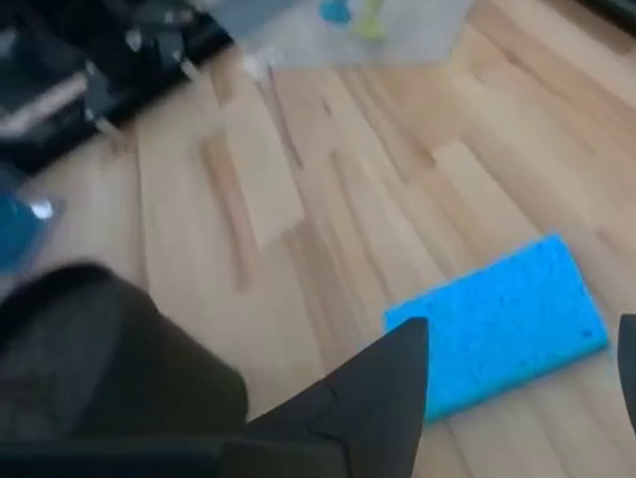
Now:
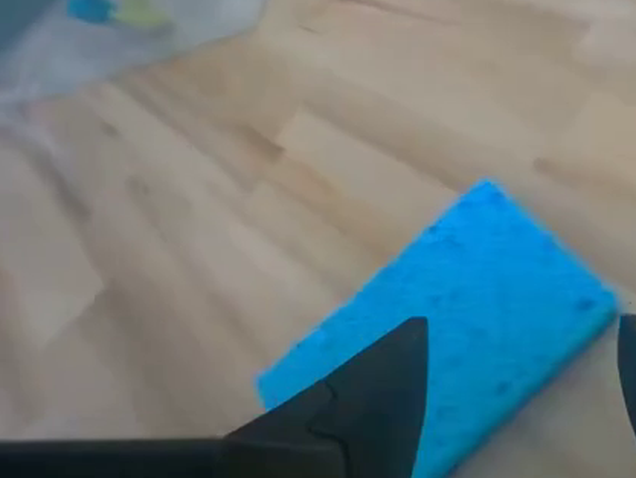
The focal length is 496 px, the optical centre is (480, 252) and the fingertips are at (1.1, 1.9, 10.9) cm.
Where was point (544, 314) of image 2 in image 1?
[562, 330]
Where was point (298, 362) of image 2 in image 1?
[410, 310]
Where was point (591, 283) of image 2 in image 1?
[596, 321]
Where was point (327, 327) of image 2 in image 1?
[432, 294]
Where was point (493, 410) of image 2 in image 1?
[514, 374]
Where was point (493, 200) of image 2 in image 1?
[557, 248]
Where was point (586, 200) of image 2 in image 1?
[618, 267]
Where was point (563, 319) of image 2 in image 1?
[571, 337]
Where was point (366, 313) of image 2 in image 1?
[458, 294]
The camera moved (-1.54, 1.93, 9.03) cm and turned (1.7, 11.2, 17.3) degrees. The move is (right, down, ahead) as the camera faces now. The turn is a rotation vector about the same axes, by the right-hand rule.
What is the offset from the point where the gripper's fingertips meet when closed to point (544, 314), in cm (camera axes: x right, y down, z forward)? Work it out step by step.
In image 1: (562, 330)
Lens distortion: small
Without the rotation = (562, 330) rotated by (-1.7, -11.2, -17.3) degrees = (487, 330)
Parallax in x = 487 - 544 = -57 px
Pixels from centre = 487 - 480 = 7 px
Depth = (focal length * move right - pixels from centre * move ahead) / parallax = (496 * (-1.54) - 7 * 9.03) / (-57) = (-763.84 - 63.21) / (-57) = -827.05 / (-57) = 14.5 cm
Right of the camera = (x - centre x) * depth / focal length = (544 - 480) * 14.5 / 496 = 1.9 cm
Down from the camera = (y - centre y) * depth / focal length = (314 - 252) * 14.5 / 496 = 1.8 cm
From the fingertips = (right, down, depth) - fingertips = (1.9, 1.8, 14.5) - (1.1, 1.9, 10.9) = (0.8, -0.1, 3.6) cm
Between the fingers? no
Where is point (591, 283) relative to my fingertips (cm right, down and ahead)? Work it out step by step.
In image 1: (596, 321)
Lens distortion: small
Without the rotation = (596, 321) rotated by (-1.7, -11.2, -17.3) degrees = (516, 311)
Parallax in x = 516 - 591 = -75 px
Pixels from centre = 516 - 480 = 36 px
Depth = (focal length * move right - pixels from centre * move ahead) / parallax = (496 * (-1.54) - 36 * 9.03) / (-75) = (-763.84 - 325.08) / (-75) = -1088.92 / (-75) = 14.5 cm
Right of the camera = (x - centre x) * depth / focal length = (591 - 480) * 14.5 / 496 = 3.2 cm
Down from the camera = (y - centre y) * depth / focal length = (283 - 252) * 14.5 / 496 = 0.9 cm
From the fingertips = (right, down, depth) - fingertips = (3.2, 0.9, 14.5) - (1.1, 1.9, 10.9) = (2.1, -1.0, 3.6) cm
Between the fingers? no
